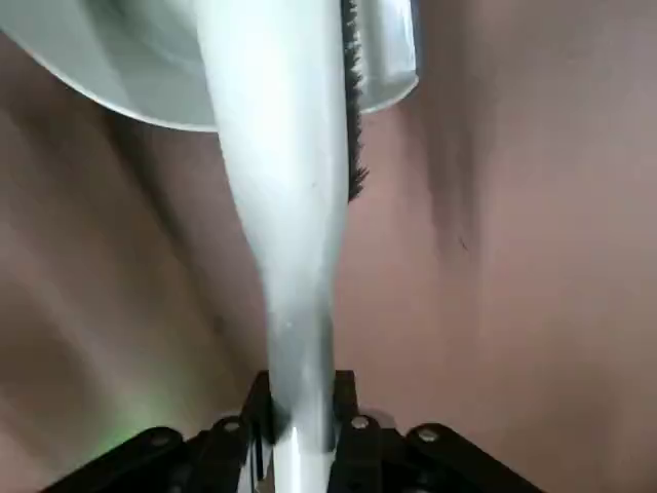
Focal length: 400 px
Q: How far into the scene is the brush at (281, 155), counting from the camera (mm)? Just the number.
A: 107
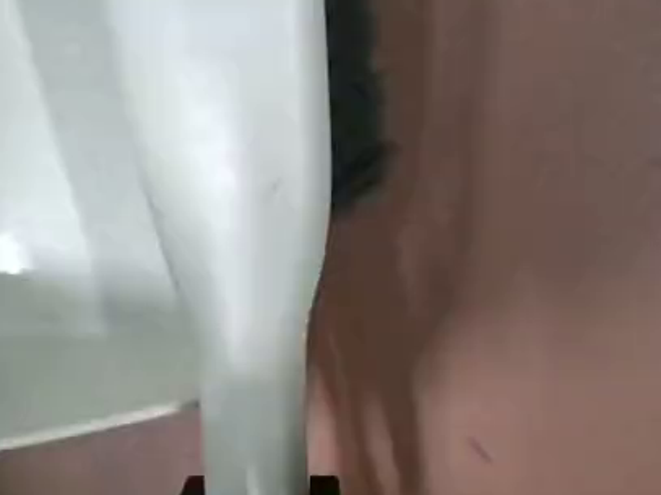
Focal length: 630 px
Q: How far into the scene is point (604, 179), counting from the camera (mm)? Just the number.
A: 161
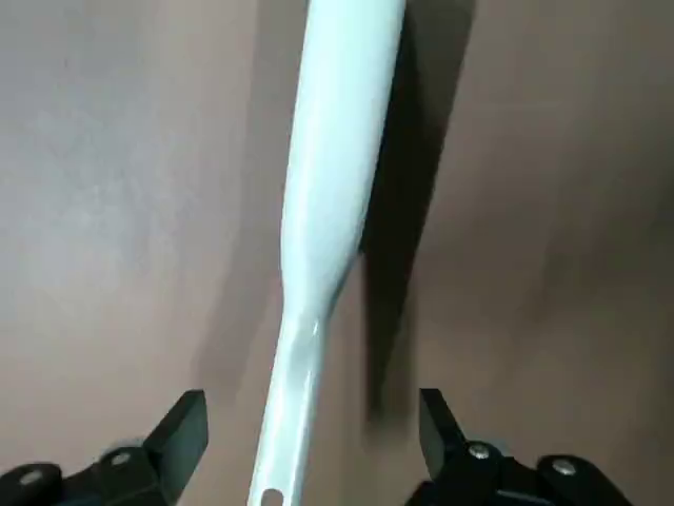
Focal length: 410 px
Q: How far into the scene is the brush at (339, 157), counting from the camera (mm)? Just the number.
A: 169
